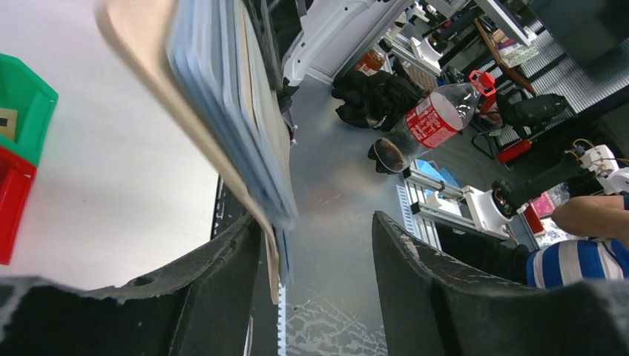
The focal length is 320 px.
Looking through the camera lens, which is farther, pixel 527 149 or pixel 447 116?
pixel 527 149

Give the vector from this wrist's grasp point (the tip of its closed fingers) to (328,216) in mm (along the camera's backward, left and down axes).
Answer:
(-513, -19, 58)

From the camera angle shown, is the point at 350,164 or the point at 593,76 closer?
the point at 350,164

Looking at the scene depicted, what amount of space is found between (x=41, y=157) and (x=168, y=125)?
7.15 inches

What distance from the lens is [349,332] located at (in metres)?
0.552

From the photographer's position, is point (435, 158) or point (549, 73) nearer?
point (435, 158)

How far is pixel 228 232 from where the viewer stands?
0.118 m

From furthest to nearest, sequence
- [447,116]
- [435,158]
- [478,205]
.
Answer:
1. [435,158]
2. [478,205]
3. [447,116]

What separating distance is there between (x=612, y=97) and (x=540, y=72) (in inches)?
29.86

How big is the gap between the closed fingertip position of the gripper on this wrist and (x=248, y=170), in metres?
0.059

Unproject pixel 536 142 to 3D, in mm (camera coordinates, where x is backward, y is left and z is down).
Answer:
(-3925, -2677, -458)

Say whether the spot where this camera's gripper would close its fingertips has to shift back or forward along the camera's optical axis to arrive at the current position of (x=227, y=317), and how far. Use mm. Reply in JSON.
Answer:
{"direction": "back", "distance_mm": 56}

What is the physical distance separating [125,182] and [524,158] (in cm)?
461.1

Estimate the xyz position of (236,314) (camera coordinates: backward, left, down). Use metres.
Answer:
(-0.104, 0.027, 0.044)

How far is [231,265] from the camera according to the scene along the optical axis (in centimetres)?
9.6

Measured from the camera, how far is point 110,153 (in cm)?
47.4

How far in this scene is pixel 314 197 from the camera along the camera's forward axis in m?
0.666

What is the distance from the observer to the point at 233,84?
0.085 metres

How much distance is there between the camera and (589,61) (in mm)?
3472

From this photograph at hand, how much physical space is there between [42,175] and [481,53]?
455.1 cm

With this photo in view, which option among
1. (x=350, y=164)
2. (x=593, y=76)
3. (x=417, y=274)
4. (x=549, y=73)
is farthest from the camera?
(x=549, y=73)

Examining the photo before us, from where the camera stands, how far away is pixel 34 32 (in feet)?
1.643

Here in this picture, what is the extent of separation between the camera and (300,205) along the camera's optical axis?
2.073 feet

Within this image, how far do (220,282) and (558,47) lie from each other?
4.790 meters

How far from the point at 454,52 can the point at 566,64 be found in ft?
4.007

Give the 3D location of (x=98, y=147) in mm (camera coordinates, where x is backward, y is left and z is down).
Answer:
(-467, 326, -46)

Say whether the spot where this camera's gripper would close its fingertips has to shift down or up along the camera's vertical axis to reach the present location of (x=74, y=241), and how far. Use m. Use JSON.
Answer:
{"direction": "down", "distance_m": 0.059}
